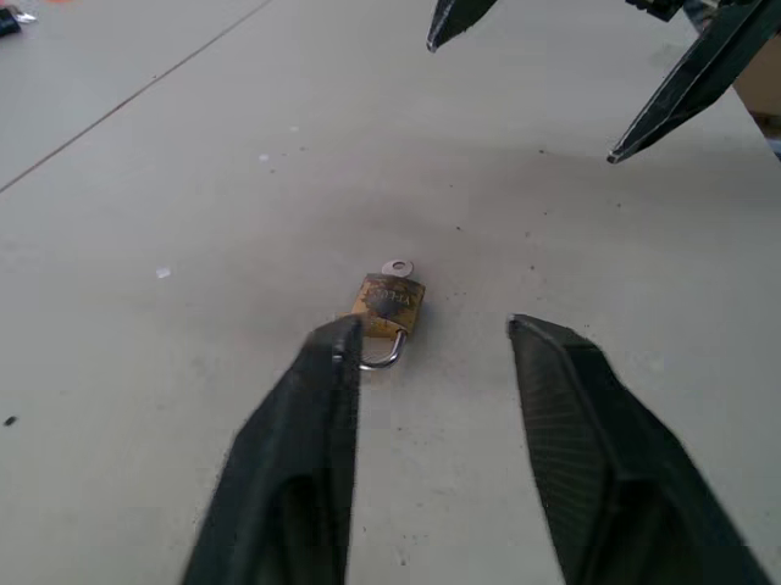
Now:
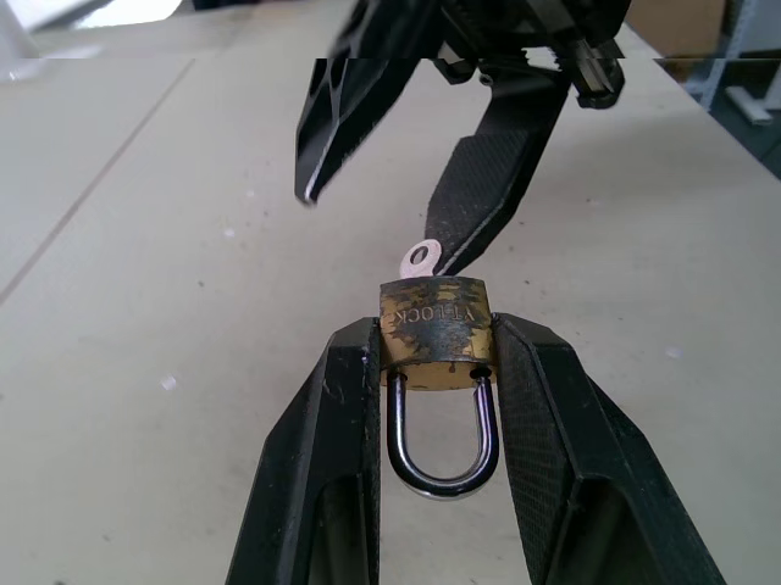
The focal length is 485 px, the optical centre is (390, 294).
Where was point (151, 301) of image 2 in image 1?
[173, 199]
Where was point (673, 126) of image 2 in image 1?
[734, 166]
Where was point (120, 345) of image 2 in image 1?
[132, 229]
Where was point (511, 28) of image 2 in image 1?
moved
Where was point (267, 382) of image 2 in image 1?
[254, 295]
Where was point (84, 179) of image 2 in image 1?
[148, 80]
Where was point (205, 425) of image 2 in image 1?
[184, 317]
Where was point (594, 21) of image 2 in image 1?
moved
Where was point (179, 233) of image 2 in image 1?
[218, 147]
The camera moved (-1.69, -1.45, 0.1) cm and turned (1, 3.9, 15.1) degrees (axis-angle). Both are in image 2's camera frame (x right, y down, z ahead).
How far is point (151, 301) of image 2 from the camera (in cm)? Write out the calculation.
Match in image 1: (173, 199)
Lens distortion: small
With the camera's turn undone = (173, 199) rotated by (-1, -3.9, -15.1) degrees = (116, 271)
Shift in x = 116 - 151 = -35 px
Pixels from centre = 116 - 390 = -274 px
Depth = (focal length * move right - pixels from centre * move ahead) / shift = (485 * (-1.69) - (-274) * 0.1) / (-35) = (-819.65 - (-27.4)) / (-35) = -792.25 / (-35) = 22.6 cm
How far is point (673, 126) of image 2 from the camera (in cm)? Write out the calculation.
Match in image 1: (734, 166)
Lens distortion: small
With the camera's turn undone = (734, 166) rotated by (-1, -3.9, -15.1) degrees = (644, 103)
Shift in x = 644 - 673 = -29 px
Pixels from centre = 644 - 390 = 254 px
Depth = (focal length * move right - pixels from centre * move ahead) / shift = (485 * (-1.69) - 254 * 0.1) / (-29) = (-819.65 - 25.4) / (-29) = -845.05 / (-29) = 29.1 cm
